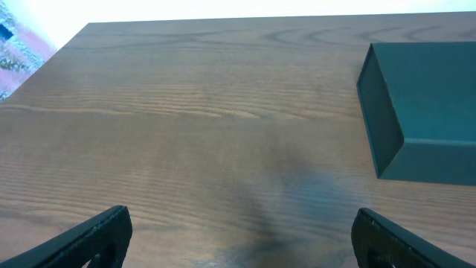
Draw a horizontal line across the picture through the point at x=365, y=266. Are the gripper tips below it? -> No.
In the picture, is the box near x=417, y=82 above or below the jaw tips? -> Above.
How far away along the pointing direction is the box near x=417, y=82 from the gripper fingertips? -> 21.9 cm.
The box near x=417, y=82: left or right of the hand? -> Right.
